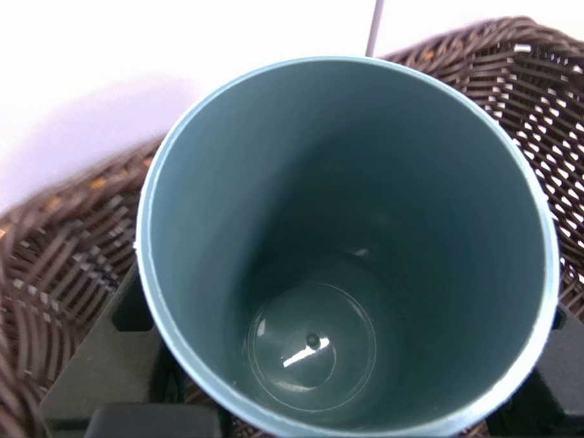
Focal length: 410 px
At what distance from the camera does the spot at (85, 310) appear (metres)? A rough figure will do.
approximately 0.16 metres

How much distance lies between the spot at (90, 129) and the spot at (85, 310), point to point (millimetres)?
approximately 72 millimetres

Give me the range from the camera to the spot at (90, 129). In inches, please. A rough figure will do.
approximately 6 inches

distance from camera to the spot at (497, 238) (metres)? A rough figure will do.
approximately 0.09 metres

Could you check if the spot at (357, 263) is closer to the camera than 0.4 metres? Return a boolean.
true

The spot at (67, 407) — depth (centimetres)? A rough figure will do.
approximately 7 centimetres

